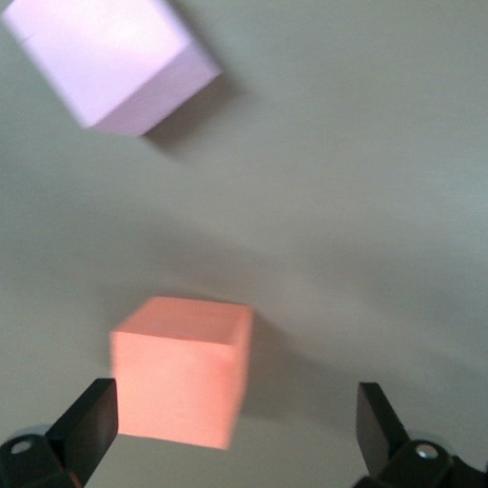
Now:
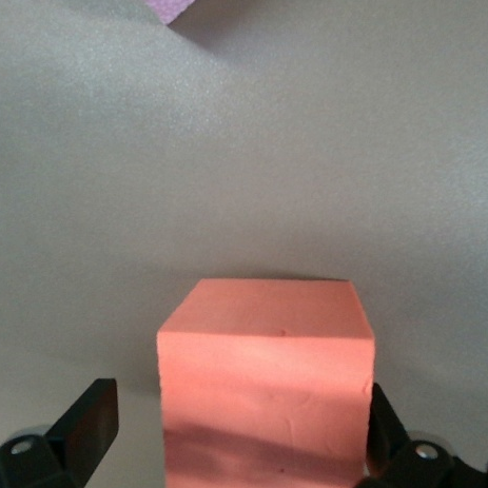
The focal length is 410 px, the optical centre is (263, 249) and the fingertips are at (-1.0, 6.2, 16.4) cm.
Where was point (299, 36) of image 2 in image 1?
[225, 150]
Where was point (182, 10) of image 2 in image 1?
[149, 128]
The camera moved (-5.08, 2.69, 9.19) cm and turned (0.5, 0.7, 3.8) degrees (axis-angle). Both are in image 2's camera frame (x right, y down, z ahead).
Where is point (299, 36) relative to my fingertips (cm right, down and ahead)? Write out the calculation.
In image 1: (225, 150)
Lens distortion: small
Corrected for the turn = (225, 150) rotated by (-0.5, -0.7, -3.8) degrees = (214, 157)
Parallax in y = 157 - 36 = 121 px
Pixels from centre = 157 - 249 = -92 px
Depth = (focal length · move down - pixels from centre · move ahead) / parallax = (410 · 2.69 - (-92) · 9.19) / 121 = (1102.9 - (-845.48)) / 121 = 1948.38 / 121 = 16.1 cm
Right of the camera = (x - centre x) · depth / focal length = (299 - 263) · 16.1 / 410 = 1.4 cm
Down from the camera = (y - centre y) · depth / focal length = (36 - 249) · 16.1 / 410 = -8.4 cm
From the fingertips = (right, down, depth) - fingertips = (1.4, -8.4, 16.1) - (-1.0, 6.2, 16.4) = (2.4, -14.6, -0.3) cm
Between the fingers? no
